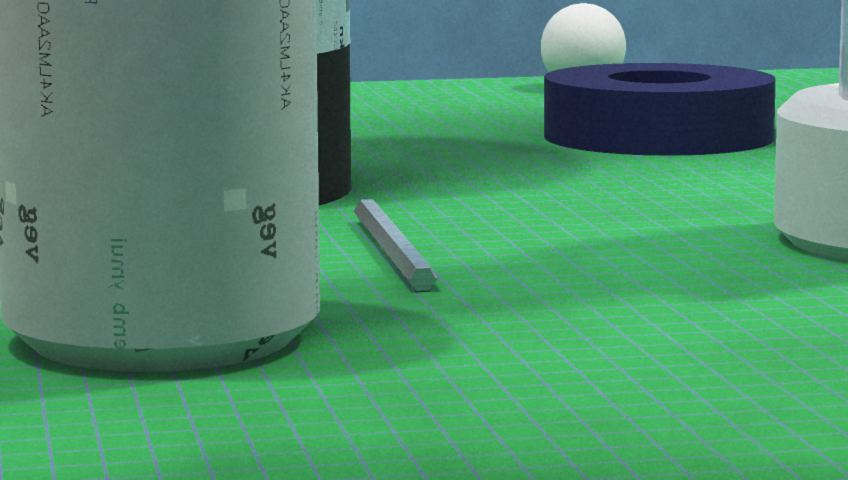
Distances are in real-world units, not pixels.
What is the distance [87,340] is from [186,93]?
0.165 feet

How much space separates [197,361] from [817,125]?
17.1 cm

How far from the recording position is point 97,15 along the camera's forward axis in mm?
412

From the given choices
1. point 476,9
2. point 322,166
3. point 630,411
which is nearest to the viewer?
point 630,411

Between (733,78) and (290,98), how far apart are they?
300mm

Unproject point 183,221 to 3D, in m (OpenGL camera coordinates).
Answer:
(-0.044, 0.003, -0.420)

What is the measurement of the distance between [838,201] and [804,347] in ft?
0.273

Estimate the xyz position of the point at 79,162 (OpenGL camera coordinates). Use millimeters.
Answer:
(-63, 14, -419)

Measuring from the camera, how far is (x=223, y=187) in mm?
422

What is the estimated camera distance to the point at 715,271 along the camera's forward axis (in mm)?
518

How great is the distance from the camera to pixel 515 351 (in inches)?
17.54

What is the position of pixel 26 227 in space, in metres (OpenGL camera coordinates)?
(-0.075, 0.002, -0.429)

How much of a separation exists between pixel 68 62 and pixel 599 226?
0.627 feet

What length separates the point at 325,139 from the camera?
0.599 metres

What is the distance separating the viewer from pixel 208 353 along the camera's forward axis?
1.407ft

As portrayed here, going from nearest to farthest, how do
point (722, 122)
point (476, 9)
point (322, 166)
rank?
1. point (322, 166)
2. point (722, 122)
3. point (476, 9)

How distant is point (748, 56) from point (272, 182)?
81.5cm

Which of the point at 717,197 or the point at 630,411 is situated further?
the point at 717,197

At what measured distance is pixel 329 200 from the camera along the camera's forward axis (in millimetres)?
604

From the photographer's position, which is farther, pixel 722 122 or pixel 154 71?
pixel 722 122

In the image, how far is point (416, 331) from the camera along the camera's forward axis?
18.19 inches

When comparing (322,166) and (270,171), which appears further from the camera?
(322,166)

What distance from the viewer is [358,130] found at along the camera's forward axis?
0.729m
